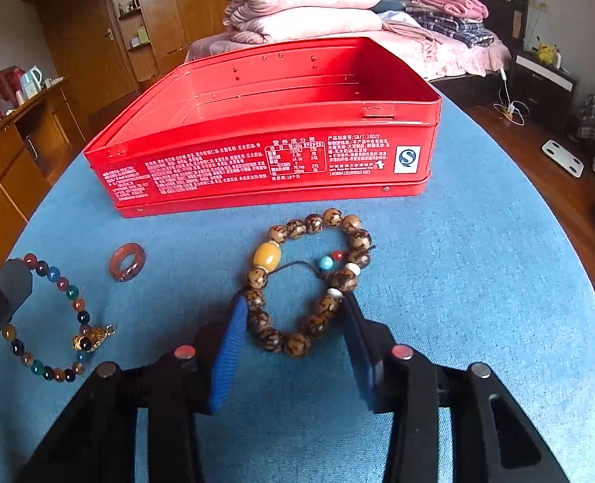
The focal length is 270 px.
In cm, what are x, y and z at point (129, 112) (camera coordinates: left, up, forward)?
(15.4, 11.7, 19.4)

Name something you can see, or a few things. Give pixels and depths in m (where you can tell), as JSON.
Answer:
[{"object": "reddish ring", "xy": [128, 261]}, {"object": "open red tin", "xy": [263, 162], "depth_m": 0.154}, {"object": "brown bead bracelet", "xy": [267, 255]}]

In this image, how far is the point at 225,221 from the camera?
0.175m

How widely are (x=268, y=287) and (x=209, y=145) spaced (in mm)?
86

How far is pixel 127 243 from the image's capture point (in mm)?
175

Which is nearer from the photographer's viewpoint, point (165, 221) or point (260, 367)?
point (260, 367)

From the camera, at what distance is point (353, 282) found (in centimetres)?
12.7

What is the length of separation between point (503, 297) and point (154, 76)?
3574 millimetres

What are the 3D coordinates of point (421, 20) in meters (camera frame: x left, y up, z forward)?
(-0.754, 1.316, 1.096)

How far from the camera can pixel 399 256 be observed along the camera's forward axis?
14.1 centimetres

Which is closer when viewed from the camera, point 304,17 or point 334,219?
point 334,219

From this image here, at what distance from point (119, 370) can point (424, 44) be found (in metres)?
1.391

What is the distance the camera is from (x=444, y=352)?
0.342ft

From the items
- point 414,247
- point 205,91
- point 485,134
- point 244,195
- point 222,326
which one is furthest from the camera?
point 205,91

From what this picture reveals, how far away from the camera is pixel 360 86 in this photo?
29.2cm

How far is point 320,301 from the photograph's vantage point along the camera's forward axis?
0.124 meters

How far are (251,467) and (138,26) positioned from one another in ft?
12.018

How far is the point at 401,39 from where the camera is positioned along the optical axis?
88.1cm
